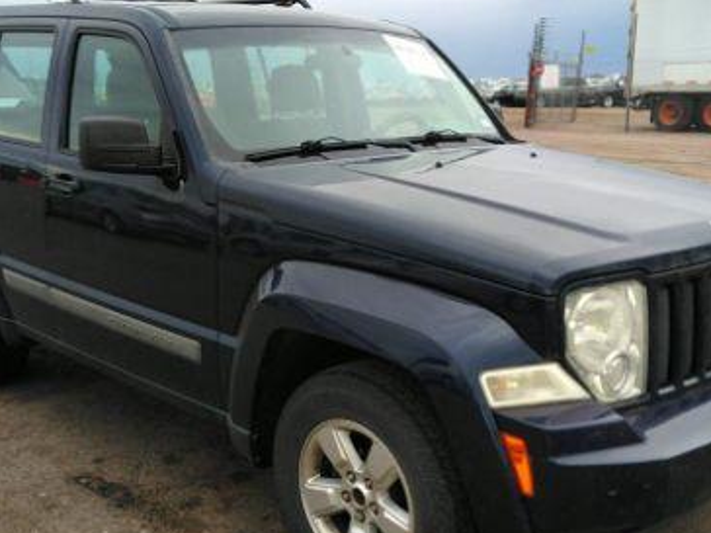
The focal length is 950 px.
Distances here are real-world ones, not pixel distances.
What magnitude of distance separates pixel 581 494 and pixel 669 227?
890 mm

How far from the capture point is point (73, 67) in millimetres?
3903

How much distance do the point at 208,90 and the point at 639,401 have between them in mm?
1853

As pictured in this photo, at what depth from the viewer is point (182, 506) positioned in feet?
11.8

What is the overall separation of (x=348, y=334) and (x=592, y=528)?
82 cm

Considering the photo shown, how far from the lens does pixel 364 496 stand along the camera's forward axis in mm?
2746

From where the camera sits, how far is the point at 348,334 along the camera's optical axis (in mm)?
2656

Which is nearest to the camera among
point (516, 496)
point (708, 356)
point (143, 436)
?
point (516, 496)

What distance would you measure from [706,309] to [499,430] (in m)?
0.82

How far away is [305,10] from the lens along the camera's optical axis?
4231 mm

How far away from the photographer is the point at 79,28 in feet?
12.8

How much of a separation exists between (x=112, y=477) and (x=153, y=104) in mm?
1529

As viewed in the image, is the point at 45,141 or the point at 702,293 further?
the point at 45,141

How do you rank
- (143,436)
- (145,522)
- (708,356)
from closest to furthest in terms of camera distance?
(708,356) < (145,522) < (143,436)

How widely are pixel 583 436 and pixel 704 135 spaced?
82.2ft

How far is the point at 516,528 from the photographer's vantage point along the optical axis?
2.40 metres

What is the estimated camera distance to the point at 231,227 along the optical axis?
10.3 feet

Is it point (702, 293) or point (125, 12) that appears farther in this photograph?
point (125, 12)

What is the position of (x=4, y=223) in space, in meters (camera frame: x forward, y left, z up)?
(4.29, 1.61, 0.20)

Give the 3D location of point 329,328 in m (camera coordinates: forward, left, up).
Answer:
(2.71, 0.08, -0.18)

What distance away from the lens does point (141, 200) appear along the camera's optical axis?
3456mm

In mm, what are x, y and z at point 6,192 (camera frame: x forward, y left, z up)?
(4231, 1573, 335)
